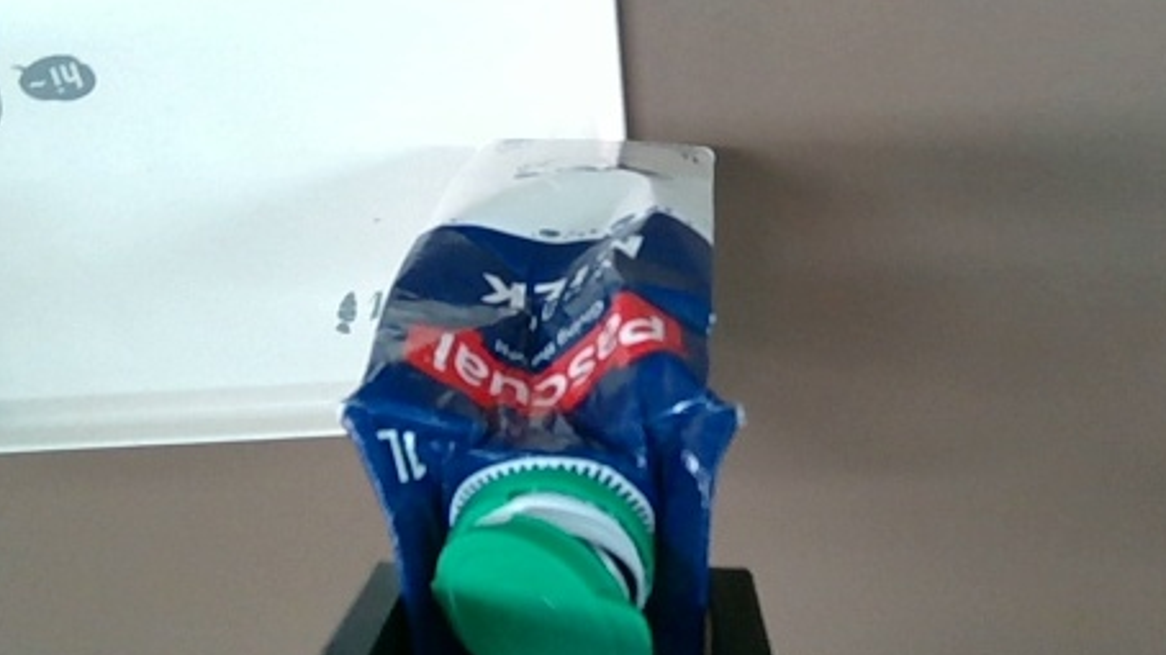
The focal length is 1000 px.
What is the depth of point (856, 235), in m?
0.362
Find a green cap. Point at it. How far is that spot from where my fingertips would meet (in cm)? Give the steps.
Where the fingertips would meet: at (567, 625), depth ≈ 16.4 cm
Green cap: at (538, 604), depth ≈ 13.5 cm
Ahead = object depth - fingertip depth = 13.5 - 16.4 = -2.9 cm
Right of the fingertips ≈ -0.2 cm
Down from the fingertips ≈ -1.3 cm
Distance = √(ahead² + right² + down²) = √((-2.9)² + (-0.2)² + (-1.3)²) = 3.2 cm
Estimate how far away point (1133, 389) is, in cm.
37.6
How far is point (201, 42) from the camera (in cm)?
34.8
